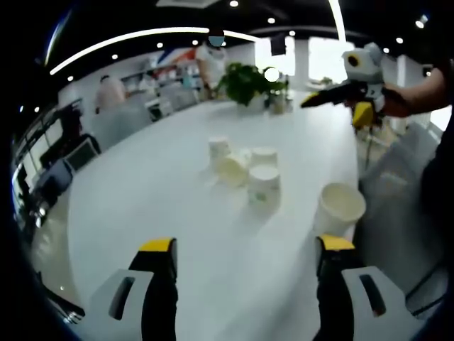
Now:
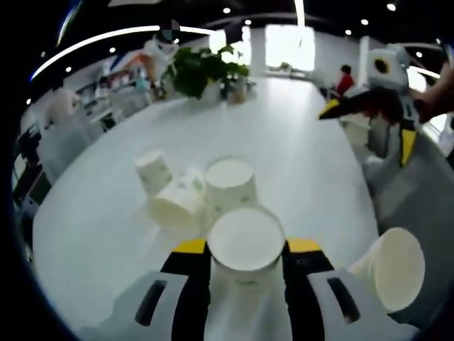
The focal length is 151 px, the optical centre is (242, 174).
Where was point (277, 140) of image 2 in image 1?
[300, 144]
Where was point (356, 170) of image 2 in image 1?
[353, 170]
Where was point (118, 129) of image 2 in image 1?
[174, 119]
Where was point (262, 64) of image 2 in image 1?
[306, 76]
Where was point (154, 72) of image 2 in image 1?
[207, 76]
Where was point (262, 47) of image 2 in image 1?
[306, 59]
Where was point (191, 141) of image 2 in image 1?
[240, 137]
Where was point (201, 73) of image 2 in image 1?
[250, 86]
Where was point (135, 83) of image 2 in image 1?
[183, 80]
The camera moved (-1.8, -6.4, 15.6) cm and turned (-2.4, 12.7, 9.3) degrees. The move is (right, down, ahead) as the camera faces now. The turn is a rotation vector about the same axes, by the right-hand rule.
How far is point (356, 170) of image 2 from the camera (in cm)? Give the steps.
Same point in image 1: (353, 170)
Lens distortion: too large to triangulate
Estimated depth ≈ 26.7 cm
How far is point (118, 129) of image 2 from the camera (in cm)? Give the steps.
Same point in image 1: (174, 119)
Lens distortion: too large to triangulate
Estimated depth ≈ 61.2 cm
